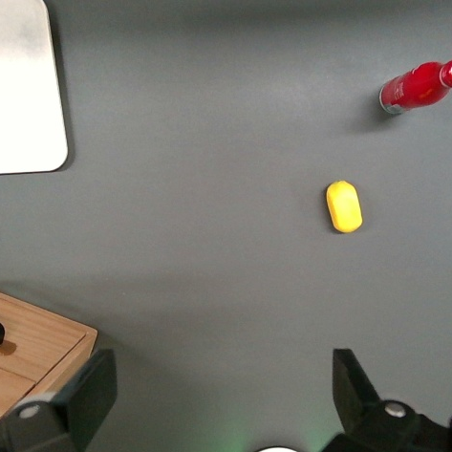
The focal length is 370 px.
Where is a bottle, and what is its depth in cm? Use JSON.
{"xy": [422, 86], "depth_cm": 44.1}
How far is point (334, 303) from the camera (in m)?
0.633
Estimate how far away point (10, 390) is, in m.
0.462
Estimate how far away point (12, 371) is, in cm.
48.6
